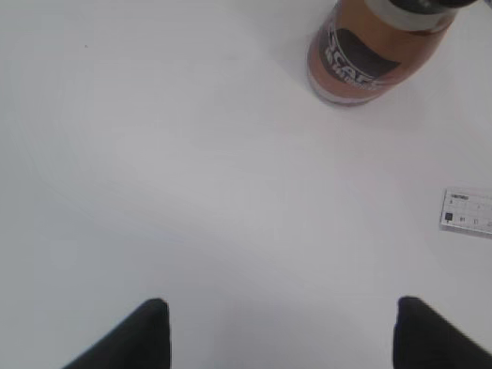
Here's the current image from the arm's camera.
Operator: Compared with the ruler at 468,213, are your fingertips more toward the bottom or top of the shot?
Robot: Bottom.
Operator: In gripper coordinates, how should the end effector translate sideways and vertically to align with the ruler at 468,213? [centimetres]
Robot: Right by 13.4 cm; down by 4.8 cm.
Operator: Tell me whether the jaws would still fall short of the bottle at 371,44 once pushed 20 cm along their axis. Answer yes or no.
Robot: No.
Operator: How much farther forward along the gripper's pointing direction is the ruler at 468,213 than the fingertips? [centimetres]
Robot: 20.6 cm.
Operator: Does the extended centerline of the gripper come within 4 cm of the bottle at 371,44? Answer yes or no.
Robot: No.
